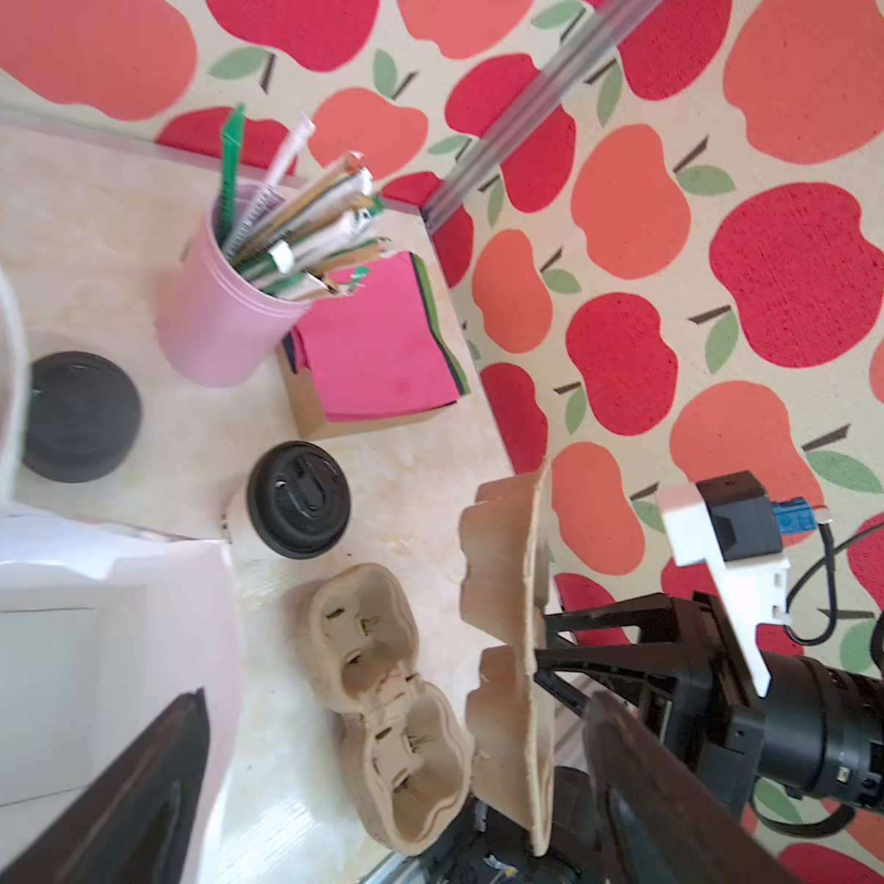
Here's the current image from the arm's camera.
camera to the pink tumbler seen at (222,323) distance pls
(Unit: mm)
The pink tumbler seen at (222,323) sits about 410 mm away.
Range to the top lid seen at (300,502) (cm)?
Close to 37.7 cm.
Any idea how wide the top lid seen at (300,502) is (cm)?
I'd put it at 8.1 cm.
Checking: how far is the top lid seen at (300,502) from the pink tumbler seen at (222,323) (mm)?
Approximately 155 mm.
